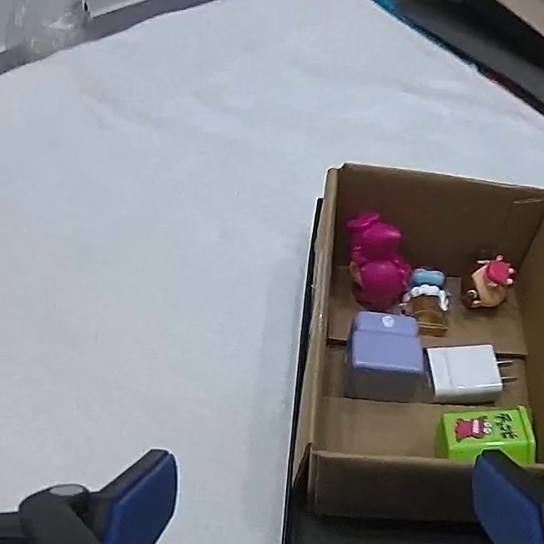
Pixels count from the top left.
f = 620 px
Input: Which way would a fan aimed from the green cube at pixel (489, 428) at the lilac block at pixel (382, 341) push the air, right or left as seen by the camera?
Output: left
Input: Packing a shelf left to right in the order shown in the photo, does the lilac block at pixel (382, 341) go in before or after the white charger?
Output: before
